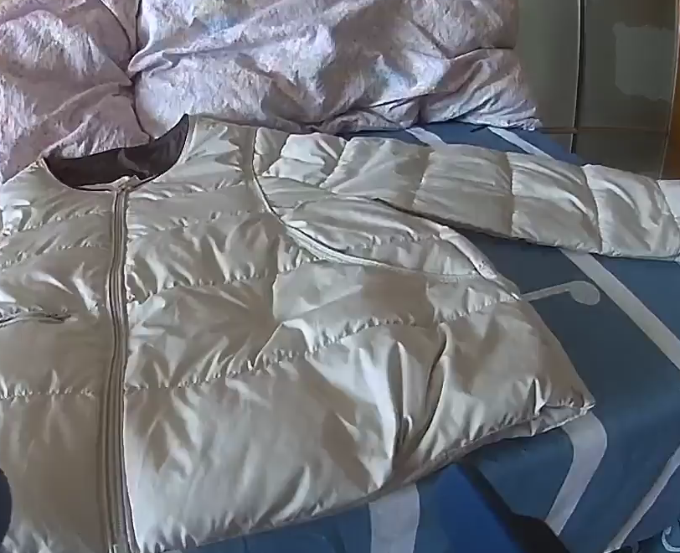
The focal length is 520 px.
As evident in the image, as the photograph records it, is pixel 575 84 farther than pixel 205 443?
Yes

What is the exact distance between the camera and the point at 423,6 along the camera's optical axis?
0.661m

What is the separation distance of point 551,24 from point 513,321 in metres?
1.158

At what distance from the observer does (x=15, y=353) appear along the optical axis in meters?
0.279

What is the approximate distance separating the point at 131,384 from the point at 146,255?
0.146 metres

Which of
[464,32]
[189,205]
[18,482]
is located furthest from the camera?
[464,32]

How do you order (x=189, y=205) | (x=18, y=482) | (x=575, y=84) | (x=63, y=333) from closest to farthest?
1. (x=18, y=482)
2. (x=63, y=333)
3. (x=189, y=205)
4. (x=575, y=84)

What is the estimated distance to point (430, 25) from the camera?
67.1cm

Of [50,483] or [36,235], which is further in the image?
[36,235]

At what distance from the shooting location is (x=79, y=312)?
33.9cm

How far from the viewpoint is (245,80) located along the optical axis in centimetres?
62.5

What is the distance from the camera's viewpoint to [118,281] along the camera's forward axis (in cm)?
36.8

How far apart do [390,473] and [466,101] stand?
2.029 ft

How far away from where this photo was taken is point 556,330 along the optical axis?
0.353 m

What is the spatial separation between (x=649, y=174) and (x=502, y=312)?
1521 millimetres

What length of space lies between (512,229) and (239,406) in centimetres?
30.9

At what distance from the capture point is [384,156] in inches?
21.64

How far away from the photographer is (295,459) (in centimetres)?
23.0

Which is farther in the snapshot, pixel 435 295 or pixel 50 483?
pixel 435 295

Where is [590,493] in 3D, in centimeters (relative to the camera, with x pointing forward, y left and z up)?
(29.9, -17.9, -13.8)

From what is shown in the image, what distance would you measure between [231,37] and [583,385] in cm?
58.2

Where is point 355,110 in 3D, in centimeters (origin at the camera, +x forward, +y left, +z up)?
(70.4, -2.9, 23.5)

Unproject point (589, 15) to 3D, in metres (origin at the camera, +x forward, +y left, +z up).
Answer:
(1.139, -0.705, 0.697)
